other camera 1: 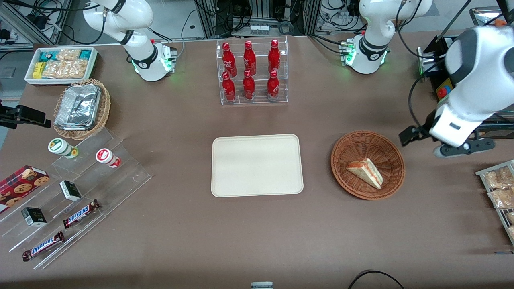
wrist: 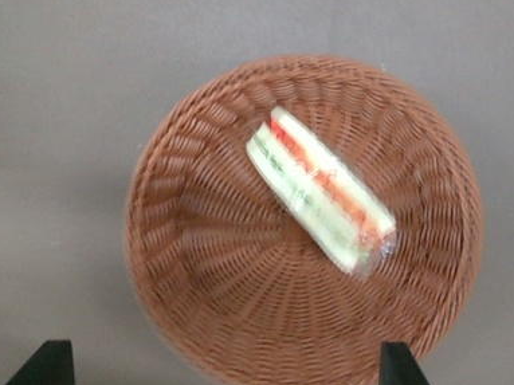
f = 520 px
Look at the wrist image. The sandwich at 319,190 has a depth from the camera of 38.1 cm.
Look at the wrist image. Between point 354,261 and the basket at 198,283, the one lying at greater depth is the basket at 198,283.
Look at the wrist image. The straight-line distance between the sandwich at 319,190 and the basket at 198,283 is 16.9 cm.
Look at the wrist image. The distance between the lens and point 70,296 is 50.6 cm.
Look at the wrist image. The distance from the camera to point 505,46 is 44.5 cm.
